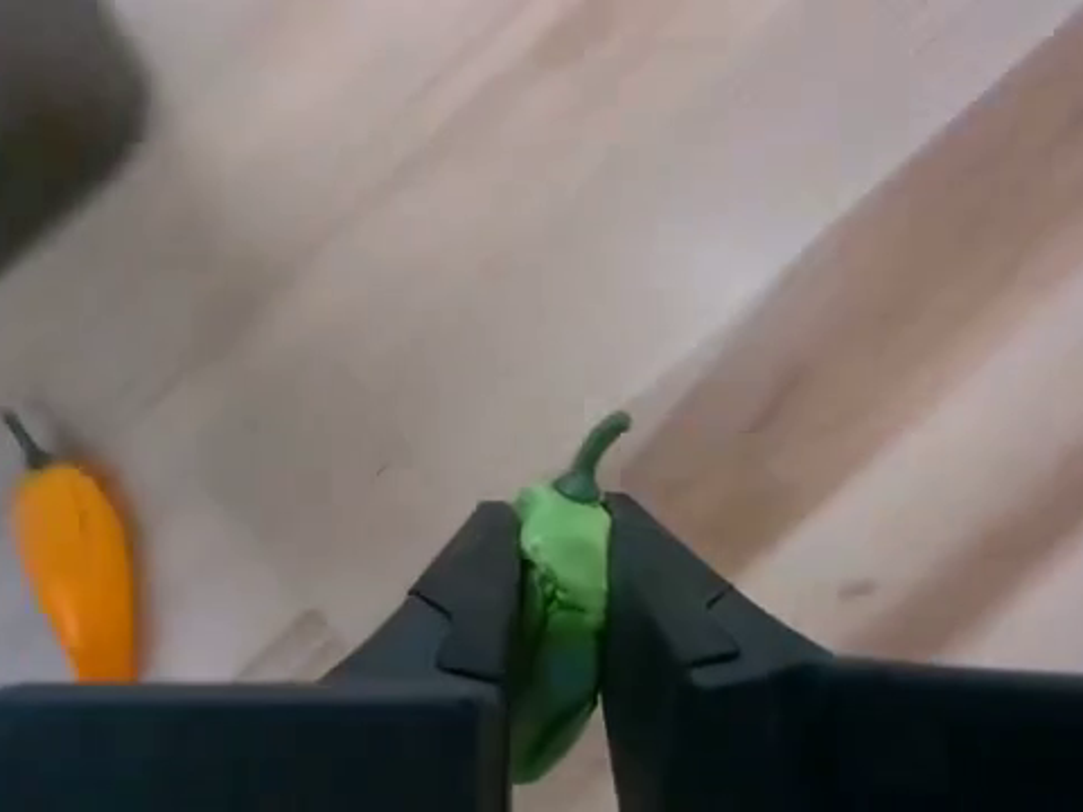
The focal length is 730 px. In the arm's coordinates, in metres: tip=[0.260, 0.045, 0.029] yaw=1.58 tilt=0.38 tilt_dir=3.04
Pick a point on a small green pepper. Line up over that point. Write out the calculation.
Small green pepper: pixel (560, 571)
Going straight down, the gripper lands at: (519, 507)
Offset right in the picture: about -0.001 m
Offset up in the picture: about 0.000 m
Picture right, in the arm's axes = (cos(yaw), sin(yaw)) = (cos(1.58), sin(1.58)) = (-0.009, 1.000)
Picture up, in the arm's axes = (-sin(yaw), cos(yaw)) = (-1.000, -0.009)
Move = offset right * picture right + offset up * picture up = -0.001 * (-0.009, 1.000) + 0.000 * (-1.000, -0.009) = (0.000, -0.001) m
New position = tip + move = (0.260, 0.045) + (0.000, -0.001) = (0.260, 0.044) m
Distance to move = sqrt(0.000^2 + (-0.001)^2) = 0.001 m
Lined up before the move (within 0.02 m)? 0.001 < 0.02, so yes
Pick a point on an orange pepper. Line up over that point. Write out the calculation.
Orange pepper: pixel (75, 562)
Going straight down, the gripper lands at: (519, 507)
Offset right in the picture: about -0.087 m
Offset up in the picture: about -0.008 m
Picture right, in the arm's axes = (cos(yaw), sin(yaw)) = (cos(1.58), sin(1.58)) = (-0.009, 1.000)
Picture up, in the arm's axes = (-sin(yaw), cos(yaw)) = (-1.000, -0.009)
Move = offset right * picture right + offset up * picture up = -0.087 * (-0.009, 1.000) + (-0.008) * (-1.000, -0.009) = (0.009, -0.087) m
New position = tip + move = (0.260, 0.045) + (0.009, -0.087) = (0.269, -0.042) m
Distance to move = sqrt(0.009^2 + (-0.087)^2) = 0.087 m
Lined up before the move (within 0.02 m)? 0.087 >= 0.02, so no
